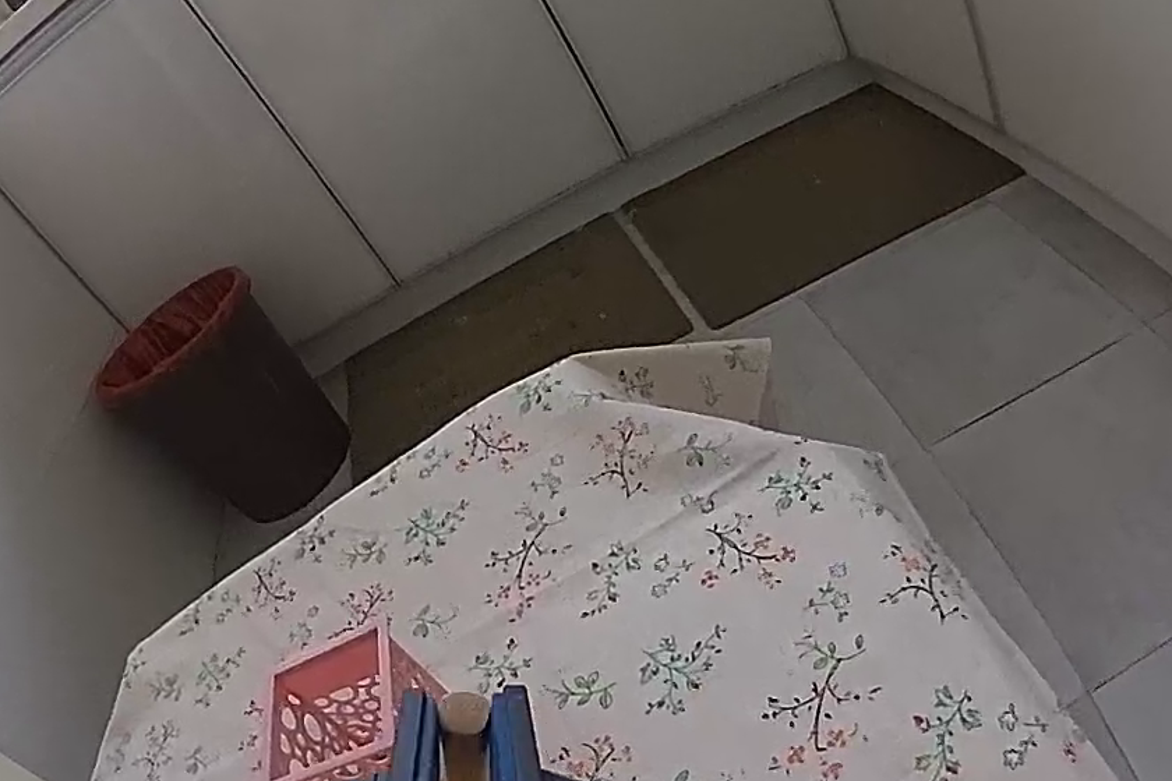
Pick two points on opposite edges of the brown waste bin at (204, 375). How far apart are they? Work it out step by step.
Real size ≈ 21.7 cm
Opposite edges: (174, 457), (293, 350)
Size in the image = sqrt((293 - 174)^2 + (457 - 350)^2) = 160 px
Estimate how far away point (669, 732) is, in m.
0.41
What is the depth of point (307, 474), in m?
1.20
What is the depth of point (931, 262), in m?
0.87
